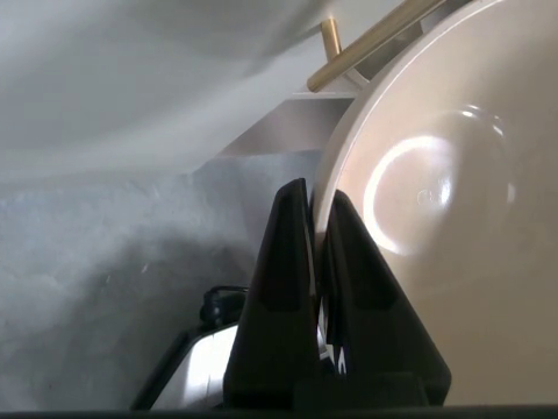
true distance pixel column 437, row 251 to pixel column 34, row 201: 68 centimetres
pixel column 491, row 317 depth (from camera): 17 centimetres
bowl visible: Y
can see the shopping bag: N
